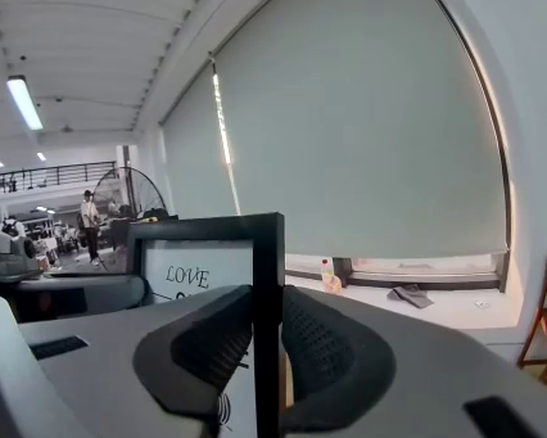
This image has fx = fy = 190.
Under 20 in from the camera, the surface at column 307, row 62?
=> No.
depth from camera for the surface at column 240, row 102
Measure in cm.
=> 167.1 cm.
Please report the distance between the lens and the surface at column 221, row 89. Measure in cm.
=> 181.8 cm.
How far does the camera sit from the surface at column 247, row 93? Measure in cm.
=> 158.9 cm.
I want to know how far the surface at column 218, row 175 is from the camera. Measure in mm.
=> 2173 mm.
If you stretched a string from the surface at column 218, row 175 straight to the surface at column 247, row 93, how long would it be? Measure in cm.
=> 98.2 cm.
